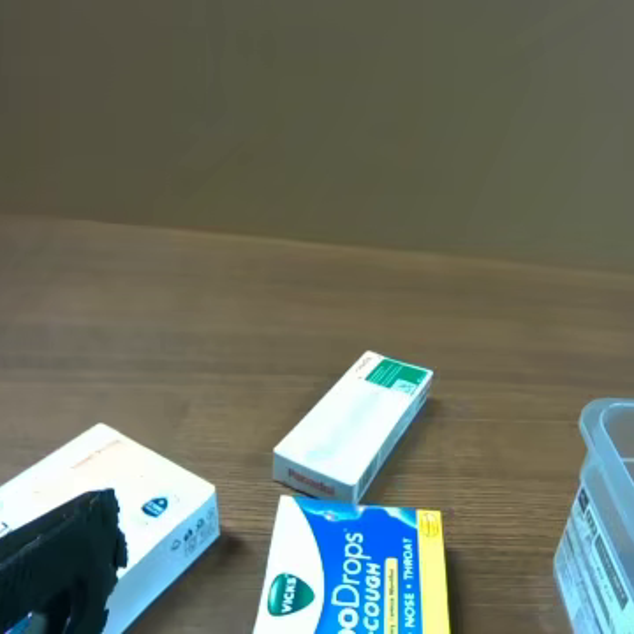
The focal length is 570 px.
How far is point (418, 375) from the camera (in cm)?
37.6
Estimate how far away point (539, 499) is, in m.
0.33
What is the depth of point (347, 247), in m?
0.61
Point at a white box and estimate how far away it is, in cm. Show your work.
Location: (330, 457)
Edges: (319, 403), (390, 449)
Apparent size = √((390 - 319)² + (449 - 403)²) = 85 px
True size ≈ 5.0 cm
Distance = focal length · true size / apparent size = 570 · 5.0 / 85 = 33.5 cm
